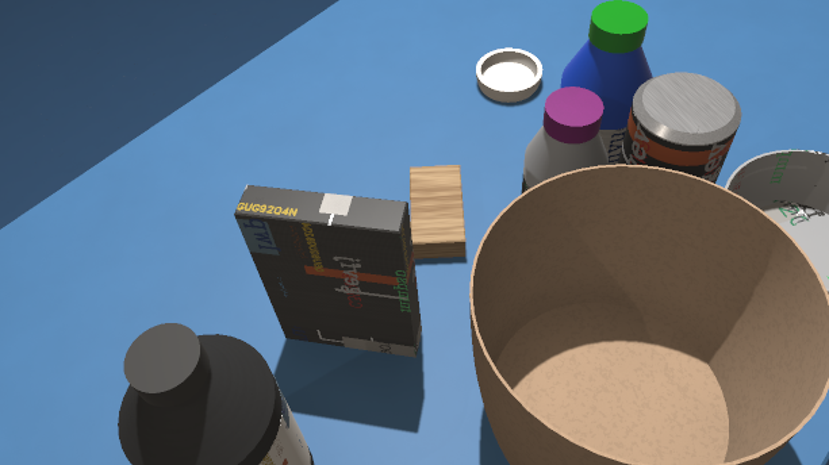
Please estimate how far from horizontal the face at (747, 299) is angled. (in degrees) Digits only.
85
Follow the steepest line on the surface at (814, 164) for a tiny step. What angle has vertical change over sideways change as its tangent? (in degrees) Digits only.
86
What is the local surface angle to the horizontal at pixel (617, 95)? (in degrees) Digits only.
65
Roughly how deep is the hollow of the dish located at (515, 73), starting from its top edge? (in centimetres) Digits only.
1.0
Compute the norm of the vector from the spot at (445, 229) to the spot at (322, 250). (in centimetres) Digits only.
13.0
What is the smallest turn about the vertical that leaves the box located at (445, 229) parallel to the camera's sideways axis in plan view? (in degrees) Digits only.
89
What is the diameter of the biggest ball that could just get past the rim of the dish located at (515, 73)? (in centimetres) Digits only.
4.5
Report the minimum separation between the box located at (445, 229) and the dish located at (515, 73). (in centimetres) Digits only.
8.6
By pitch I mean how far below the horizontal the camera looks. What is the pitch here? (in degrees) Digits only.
53
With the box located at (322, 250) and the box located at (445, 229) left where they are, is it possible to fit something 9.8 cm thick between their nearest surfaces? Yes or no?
No.
